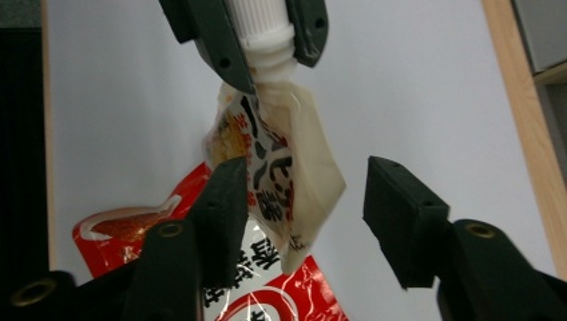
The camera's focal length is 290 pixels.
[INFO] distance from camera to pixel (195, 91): 10.5 inches.
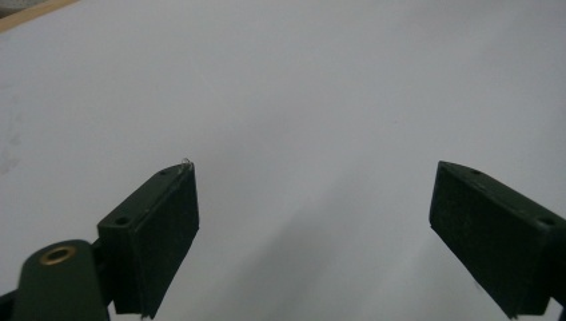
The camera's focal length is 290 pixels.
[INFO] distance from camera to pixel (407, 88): 7.8 inches.
